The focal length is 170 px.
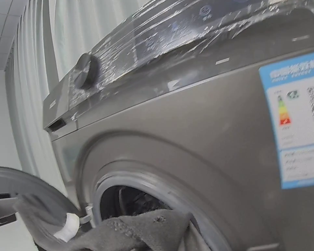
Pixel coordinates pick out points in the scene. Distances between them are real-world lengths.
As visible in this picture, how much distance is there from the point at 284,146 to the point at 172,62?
0.432ft

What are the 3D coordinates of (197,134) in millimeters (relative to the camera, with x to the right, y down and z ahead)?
(40, 9, 169)

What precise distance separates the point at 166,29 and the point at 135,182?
206 millimetres

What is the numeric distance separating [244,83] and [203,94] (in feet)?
0.130

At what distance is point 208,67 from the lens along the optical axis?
0.147m

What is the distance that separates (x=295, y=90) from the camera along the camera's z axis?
0.354 feet

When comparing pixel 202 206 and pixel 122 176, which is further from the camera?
pixel 122 176

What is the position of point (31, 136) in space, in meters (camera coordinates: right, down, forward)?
(-1.581, 0.141, 1.860)

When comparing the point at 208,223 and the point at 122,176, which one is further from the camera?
the point at 122,176

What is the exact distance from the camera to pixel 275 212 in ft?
0.431

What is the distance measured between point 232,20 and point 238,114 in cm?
8.1

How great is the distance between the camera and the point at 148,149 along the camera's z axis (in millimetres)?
224

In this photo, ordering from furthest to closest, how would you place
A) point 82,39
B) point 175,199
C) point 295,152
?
point 82,39, point 175,199, point 295,152

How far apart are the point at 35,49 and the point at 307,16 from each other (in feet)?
6.588

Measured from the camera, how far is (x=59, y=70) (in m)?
1.268

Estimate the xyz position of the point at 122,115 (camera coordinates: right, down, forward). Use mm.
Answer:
(-46, -14, 226)

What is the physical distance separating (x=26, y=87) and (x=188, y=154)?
2276 millimetres

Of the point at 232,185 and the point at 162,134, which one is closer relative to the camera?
the point at 232,185

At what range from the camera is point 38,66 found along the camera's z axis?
1.402 m

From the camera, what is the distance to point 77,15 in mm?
1144

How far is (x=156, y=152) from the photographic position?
0.217 metres

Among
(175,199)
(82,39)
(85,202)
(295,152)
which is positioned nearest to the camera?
(295,152)

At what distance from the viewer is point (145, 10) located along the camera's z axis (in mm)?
184
